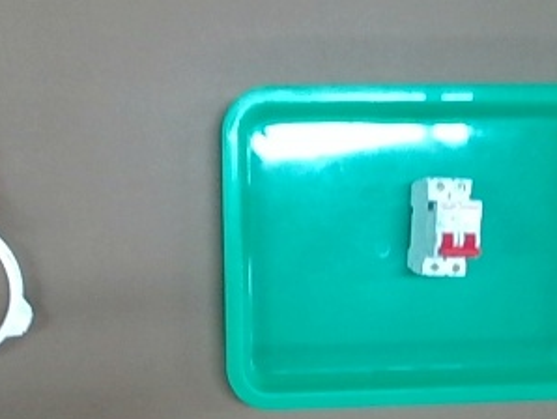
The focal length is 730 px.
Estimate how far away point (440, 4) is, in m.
0.595
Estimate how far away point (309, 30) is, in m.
0.592
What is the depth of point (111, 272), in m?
0.611
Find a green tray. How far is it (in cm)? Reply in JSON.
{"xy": [329, 322], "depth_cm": 62.7}
